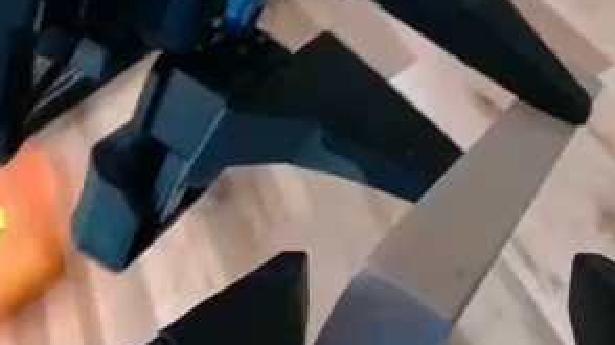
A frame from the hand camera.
closer to viewer the spot at pixel x=226, y=139 vs the spot at pixel x=160, y=291: the spot at pixel x=226, y=139
the spot at pixel x=365, y=11 distance to camera: 55.6cm
the spot at pixel x=120, y=151 vs the spot at pixel x=498, y=44 closest: the spot at pixel x=498, y=44
lens-to-spot at pixel x=352, y=65 distance: 17.3cm
the spot at pixel x=549, y=289 camera range: 37.0cm
the spot at pixel x=498, y=44 ↔ the spot at pixel x=549, y=289 distance: 25.3cm
real distance the spot at pixel x=352, y=65 to the spot at pixel x=365, y=11: 39.9cm
